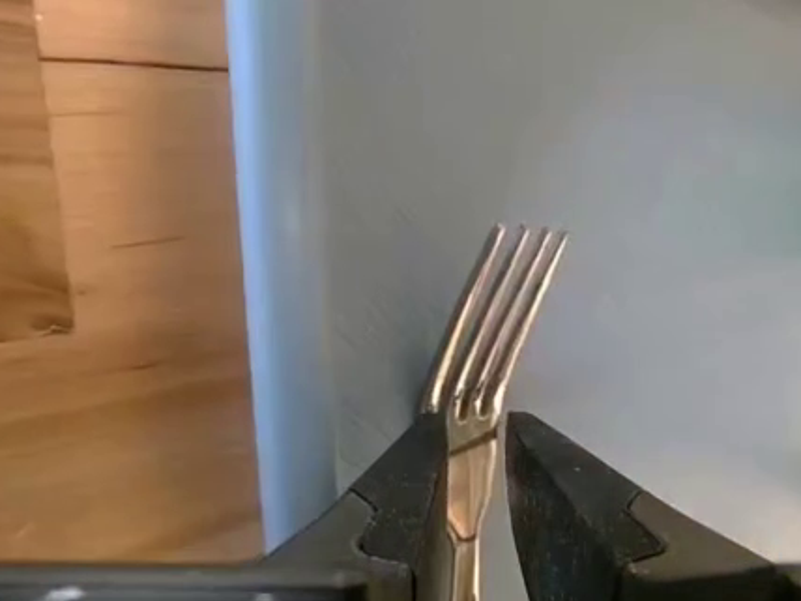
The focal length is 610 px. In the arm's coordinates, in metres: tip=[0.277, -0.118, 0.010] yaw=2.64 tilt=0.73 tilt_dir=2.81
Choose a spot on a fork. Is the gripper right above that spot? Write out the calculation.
Fork: pixel (508, 283)
Going straight down, the gripper lands at: (410, 412)
Error right in the picture ~ 0.028 m
Error up in the picture ~ 0.023 m
Picture right, in the arm's axes = (cos(yaw), sin(yaw)) = (cos(2.64), sin(2.64)) = (-0.877, 0.481)
Picture up, in the arm's axes = (-sin(yaw), cos(yaw)) = (-0.481, -0.877)
Move = error right * picture right + error up * picture up = 0.028 * (-0.877, 0.481) + 0.023 * (-0.481, -0.877) = (-0.036, -0.007) m
New position = tip + move = (0.277, -0.118) + (-0.036, -0.007) = (0.241, -0.125) m
Length of the move = sqrt((-0.036)**2 + (-0.007)**2) = 0.037 m
Lined up (within 0.02 m)? 0.037 >= 0.02, so no
